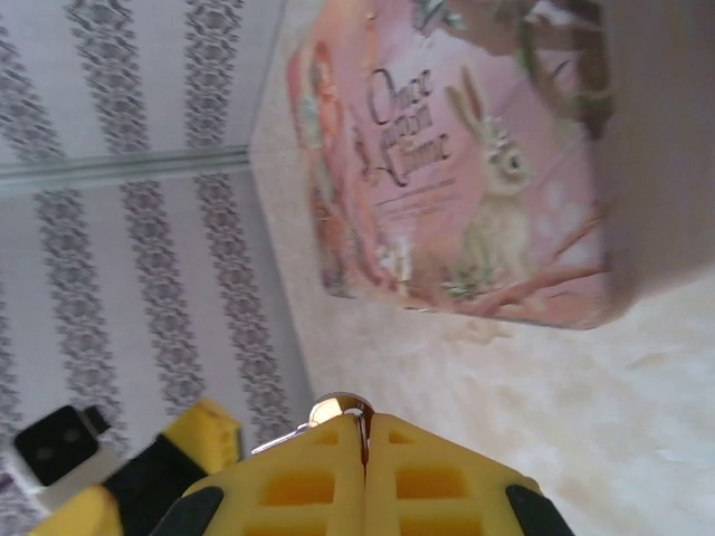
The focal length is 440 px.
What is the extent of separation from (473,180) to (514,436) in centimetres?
21.6

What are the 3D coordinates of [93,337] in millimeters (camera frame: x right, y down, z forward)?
(-448, 110, 739)

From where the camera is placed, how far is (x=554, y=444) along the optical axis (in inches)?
10.91

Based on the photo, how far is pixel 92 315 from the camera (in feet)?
2.448

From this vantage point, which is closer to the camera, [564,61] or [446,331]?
[564,61]

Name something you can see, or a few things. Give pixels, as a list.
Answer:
- key (334,410)

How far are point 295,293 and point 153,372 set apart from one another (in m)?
0.285

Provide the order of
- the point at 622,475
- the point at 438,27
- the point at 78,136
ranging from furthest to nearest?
the point at 78,136 → the point at 622,475 → the point at 438,27

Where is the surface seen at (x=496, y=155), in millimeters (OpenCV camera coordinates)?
(50, -42, 157)

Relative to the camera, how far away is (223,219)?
2.857 ft

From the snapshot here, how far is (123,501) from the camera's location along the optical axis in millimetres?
281

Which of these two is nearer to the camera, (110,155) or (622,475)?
(622,475)

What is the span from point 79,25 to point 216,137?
32.3 cm

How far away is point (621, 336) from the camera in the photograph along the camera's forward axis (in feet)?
0.723

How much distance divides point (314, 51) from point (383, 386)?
35.0 cm

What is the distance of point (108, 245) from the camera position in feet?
2.569

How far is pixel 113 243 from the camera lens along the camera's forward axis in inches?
30.97

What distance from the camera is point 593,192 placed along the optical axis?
0.414ft
